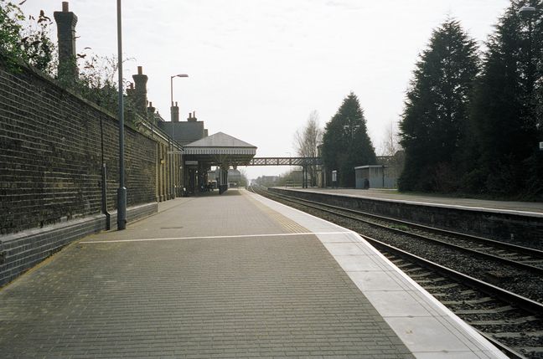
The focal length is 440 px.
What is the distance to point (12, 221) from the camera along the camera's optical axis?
23.0ft

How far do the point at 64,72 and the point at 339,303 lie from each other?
46.1 feet

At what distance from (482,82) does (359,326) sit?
30397mm

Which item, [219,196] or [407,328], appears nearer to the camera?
[407,328]

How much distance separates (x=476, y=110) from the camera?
3053 centimetres

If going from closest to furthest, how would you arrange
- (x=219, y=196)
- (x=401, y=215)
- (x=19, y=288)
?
(x=19, y=288) → (x=401, y=215) → (x=219, y=196)

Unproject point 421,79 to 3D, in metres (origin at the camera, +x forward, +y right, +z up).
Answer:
(40.12, 13.74, 9.16)

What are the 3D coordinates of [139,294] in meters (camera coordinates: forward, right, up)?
(5.78, -1.75, -1.52)

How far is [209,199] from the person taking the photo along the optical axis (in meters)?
34.6

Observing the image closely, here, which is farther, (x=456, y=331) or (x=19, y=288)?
(x=19, y=288)

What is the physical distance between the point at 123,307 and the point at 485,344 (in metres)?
3.94

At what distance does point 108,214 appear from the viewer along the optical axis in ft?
40.4

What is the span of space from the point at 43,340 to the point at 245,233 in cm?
700

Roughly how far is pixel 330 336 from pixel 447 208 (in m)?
12.7

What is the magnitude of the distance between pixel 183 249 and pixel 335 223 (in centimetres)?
1034

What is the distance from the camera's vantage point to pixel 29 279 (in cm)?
666

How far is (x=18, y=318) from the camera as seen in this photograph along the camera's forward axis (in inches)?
194

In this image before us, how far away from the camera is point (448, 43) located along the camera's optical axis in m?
39.7

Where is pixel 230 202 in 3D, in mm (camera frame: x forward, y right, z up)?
(27906, -2651, -1499)

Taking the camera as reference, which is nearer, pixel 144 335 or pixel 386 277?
pixel 144 335

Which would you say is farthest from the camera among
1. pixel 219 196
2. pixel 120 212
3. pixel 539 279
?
pixel 219 196

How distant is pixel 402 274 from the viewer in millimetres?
6590

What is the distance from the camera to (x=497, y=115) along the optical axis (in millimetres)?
28516
